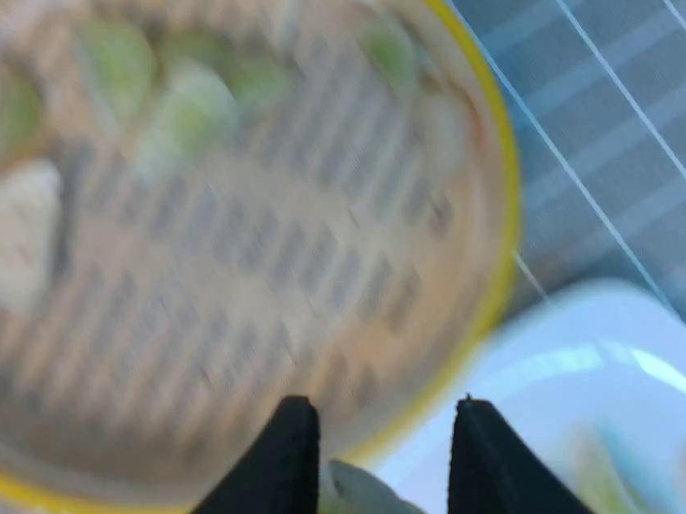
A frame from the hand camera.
[request] Which is farther from the spot the photo was taken from, point (596, 105) or point (6, 10)?
A) point (6, 10) B) point (596, 105)
[reply] B
[request] From the camera, how far is point (178, 437)?
A) 63.5 cm B) 29.7 cm
[reply] B
[request] Please report the distance between the lens and point (160, 431).
A) 83.0 cm B) 29.7 cm C) 49.6 cm
[reply] B
[request] How far into the scene is point (242, 302), counting from the camera?
A) 17.1 cm B) 30.8 cm C) 5.3 cm D) 9.5 cm
[reply] B
[request] Which is farther away in this picture, point (476, 12) or point (154, 251)?
A) point (154, 251) B) point (476, 12)
[reply] B
